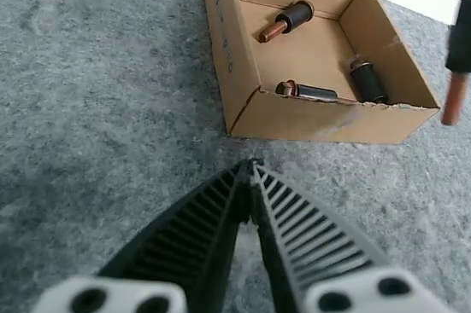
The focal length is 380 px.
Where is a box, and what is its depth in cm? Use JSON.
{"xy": [225, 35], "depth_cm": 26.6}
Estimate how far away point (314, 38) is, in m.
0.355
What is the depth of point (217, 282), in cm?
9.0
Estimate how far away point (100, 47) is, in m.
0.251
